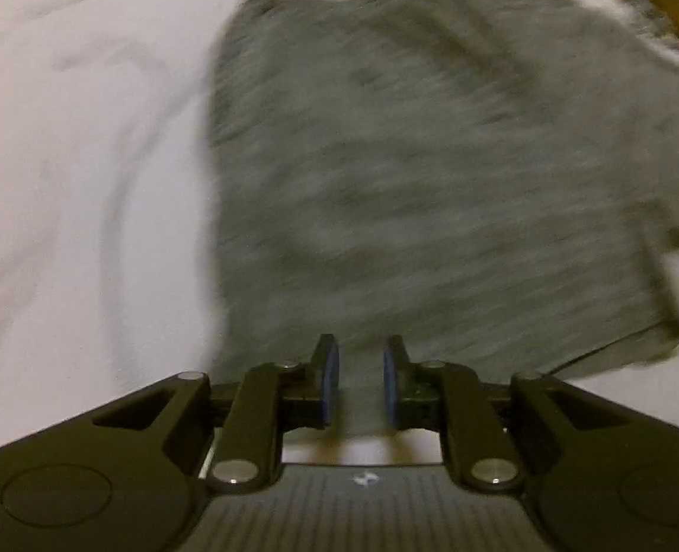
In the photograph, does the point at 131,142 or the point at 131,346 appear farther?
the point at 131,142

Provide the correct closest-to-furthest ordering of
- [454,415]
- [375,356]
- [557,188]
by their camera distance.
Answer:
[454,415]
[375,356]
[557,188]

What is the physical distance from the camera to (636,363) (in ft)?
0.697

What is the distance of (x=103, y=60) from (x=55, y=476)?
1.179 ft

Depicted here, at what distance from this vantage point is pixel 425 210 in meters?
0.231

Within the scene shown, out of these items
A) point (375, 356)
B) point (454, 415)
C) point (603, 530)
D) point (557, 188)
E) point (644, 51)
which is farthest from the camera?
point (644, 51)

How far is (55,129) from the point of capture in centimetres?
26.7

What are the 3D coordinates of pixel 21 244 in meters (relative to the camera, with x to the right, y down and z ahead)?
(-0.204, -0.015, 0.228)

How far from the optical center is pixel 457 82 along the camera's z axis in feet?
0.968

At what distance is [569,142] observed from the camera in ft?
0.891

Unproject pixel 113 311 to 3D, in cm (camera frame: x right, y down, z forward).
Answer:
(-12.2, 2.1, 21.6)

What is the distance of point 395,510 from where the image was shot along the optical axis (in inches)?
2.17

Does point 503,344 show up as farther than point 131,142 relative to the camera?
No

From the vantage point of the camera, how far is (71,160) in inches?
10.14

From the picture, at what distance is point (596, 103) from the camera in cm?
29.7

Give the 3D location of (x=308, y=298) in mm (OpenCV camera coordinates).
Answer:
(-14, 11, 208)

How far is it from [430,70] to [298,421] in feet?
0.942

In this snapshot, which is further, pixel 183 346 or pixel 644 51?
pixel 644 51

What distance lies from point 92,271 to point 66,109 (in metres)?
0.151

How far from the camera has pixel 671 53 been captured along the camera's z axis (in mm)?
379

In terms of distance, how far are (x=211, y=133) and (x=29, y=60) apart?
0.226 m

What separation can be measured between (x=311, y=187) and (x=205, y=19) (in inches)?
9.04

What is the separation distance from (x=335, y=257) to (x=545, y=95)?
0.736ft
